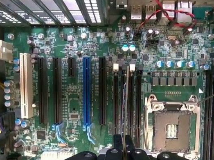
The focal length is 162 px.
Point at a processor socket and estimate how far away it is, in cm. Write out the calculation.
Position in the image: (171, 128)
Edge pixels: (145, 122), (200, 124)
Span in pixels = sqrt((200 - 145)**2 + (124 - 122)**2) = 55 px
Physical span ~ 7.6 cm
Distance from the camera = focal length * physical span / span in pixels = 162 * 7.6 / 55 = 22.4 cm
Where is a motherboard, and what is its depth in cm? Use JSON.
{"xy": [77, 43], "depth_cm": 21.8}
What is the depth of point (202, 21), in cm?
21.3
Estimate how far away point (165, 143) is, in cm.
22.2
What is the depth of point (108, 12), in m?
0.19
